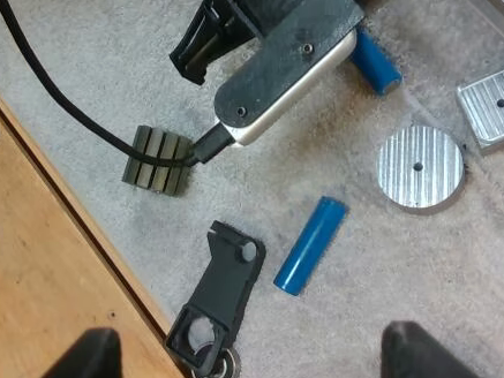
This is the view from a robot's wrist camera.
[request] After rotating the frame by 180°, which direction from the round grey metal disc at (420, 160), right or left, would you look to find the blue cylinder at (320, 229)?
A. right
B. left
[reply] A
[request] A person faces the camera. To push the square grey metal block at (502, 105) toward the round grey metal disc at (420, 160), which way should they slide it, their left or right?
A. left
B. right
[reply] B
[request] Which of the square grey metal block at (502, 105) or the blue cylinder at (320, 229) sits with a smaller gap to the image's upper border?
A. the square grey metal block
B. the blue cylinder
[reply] A
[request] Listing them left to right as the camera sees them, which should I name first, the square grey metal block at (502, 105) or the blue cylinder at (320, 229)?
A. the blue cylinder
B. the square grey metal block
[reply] A
